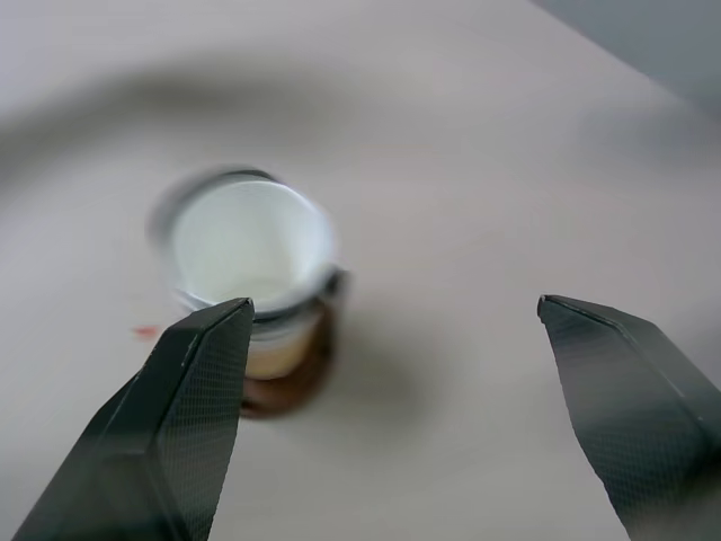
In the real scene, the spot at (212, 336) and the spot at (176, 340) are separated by 0.6 cm, point to point.
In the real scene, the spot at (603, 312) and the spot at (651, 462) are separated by 2.7 cm, point to point.
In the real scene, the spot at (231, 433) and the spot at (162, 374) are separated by 2.6 cm, point to point.
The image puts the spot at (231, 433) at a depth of 8.6 cm.
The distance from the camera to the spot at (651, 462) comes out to 6.7 cm.
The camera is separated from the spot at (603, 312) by 8.3 cm.
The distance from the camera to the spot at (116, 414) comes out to 6.1 cm.
